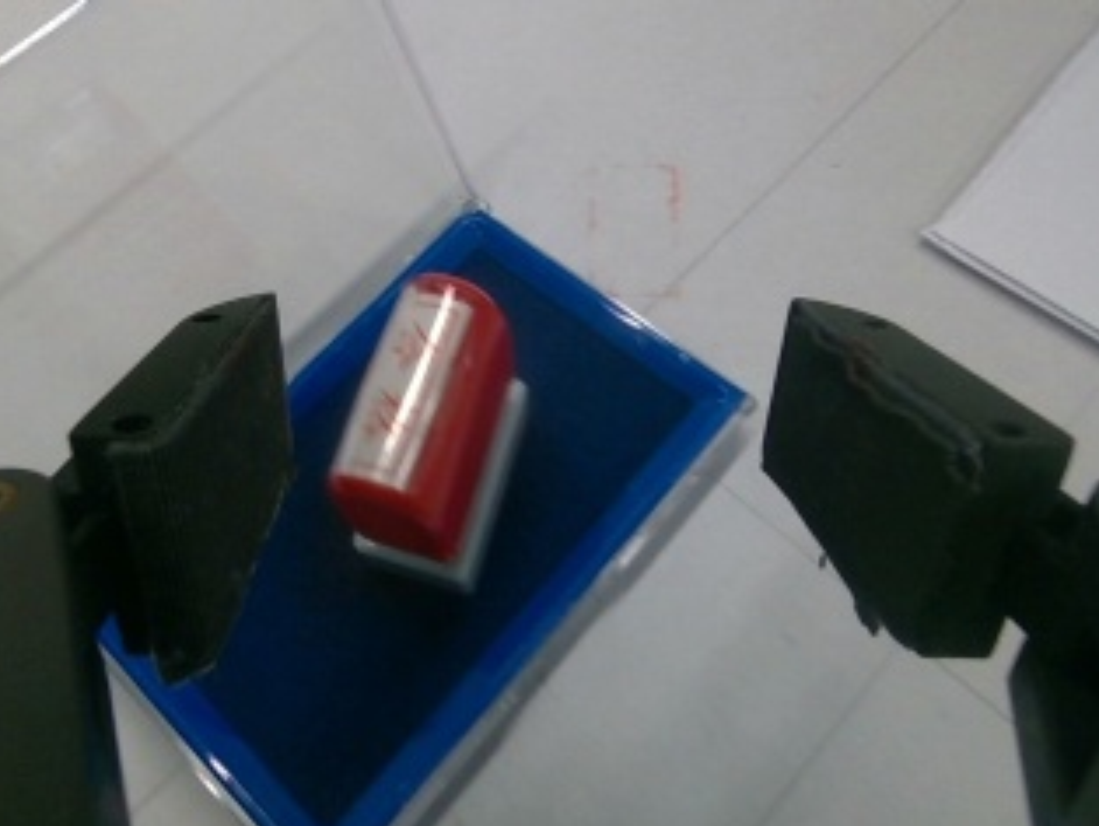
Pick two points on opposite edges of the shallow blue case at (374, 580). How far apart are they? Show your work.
Physical size ≈ 13.2 cm
Edges: (220, 779), (596, 296)
Apparent size = √((596 - 220)² + (779 - 296)²) = 612 px
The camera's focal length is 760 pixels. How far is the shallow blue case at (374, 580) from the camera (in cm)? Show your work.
Distance from the camera = focal length · physical size / apparent size = 760 · 13.2 / 612 = 16.4 cm
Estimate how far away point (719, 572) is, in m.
0.17
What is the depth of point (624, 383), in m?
0.17
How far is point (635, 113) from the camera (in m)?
0.22
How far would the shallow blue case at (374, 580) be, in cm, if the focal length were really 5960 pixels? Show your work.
Distance from the camera = focal length · physical size / apparent size = 5960 · 13.2 / 612 = 128.5 cm
